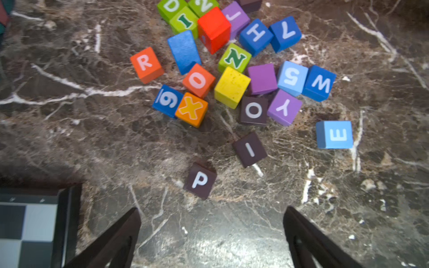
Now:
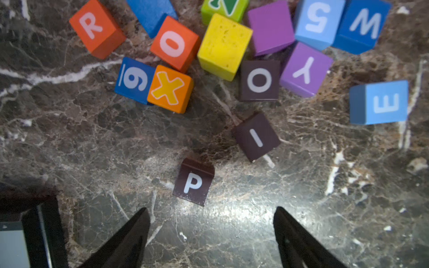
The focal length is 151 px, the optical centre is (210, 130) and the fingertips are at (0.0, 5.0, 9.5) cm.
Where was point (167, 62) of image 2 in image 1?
[192, 91]
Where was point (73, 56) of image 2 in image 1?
[123, 79]
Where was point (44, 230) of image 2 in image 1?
[69, 211]
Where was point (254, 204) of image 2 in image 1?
[246, 205]
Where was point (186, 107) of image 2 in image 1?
[200, 123]
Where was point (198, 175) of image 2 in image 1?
[205, 173]
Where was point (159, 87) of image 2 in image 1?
[185, 106]
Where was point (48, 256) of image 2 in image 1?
[65, 238]
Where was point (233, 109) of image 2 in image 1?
[234, 129]
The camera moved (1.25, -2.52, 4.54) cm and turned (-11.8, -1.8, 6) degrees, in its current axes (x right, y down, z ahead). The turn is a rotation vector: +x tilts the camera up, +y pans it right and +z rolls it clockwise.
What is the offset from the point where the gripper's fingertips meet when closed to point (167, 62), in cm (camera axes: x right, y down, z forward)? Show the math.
Match in image 1: (192, 91)
Lens distortion: small
Corrected for the turn = (192, 91) rotated by (11.8, 1.8, -6) degrees = (190, 58)
Parallax in x = 190 - 167 = 23 px
Pixels from centre = 190 - 210 = -20 px
Depth = (focal length * move right - pixels from centre * move ahead) / parallax = (151 * 1.25 - (-20) * 4.54) / 23 = (188.75 - (-90.8)) / 23 = 279.55 / 23 = 12.2 cm
Right of the camera: about -3.5 cm
Down from the camera: about -5.1 cm
Offset = (right, down, depth) - fingertips = (-3.5, -5.1, 12.2) - (0.0, 5.0, 9.5) = (-3.5, -10.1, 2.7) cm
Between the fingers? no
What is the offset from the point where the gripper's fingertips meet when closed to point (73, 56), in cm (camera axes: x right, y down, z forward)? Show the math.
Match in image 1: (123, 79)
Lens distortion: small
Corrected for the turn = (123, 79) rotated by (11.8, 1.8, -6) degrees = (115, 53)
Parallax in x = 115 - 73 = 42 px
Pixels from centre = 115 - 210 = -95 px
Depth = (focal length * move right - pixels from centre * move ahead) / parallax = (151 * 1.25 - (-95) * 4.54) / 42 = (188.75 - (-431.3)) / 42 = 620.05 / 42 = 14.8 cm
Right of the camera: about -13.5 cm
Down from the camera: about -6.8 cm
Offset = (right, down, depth) - fingertips = (-13.5, -6.8, 14.8) - (0.0, 5.0, 9.5) = (-13.5, -11.8, 5.3) cm
Between the fingers? no
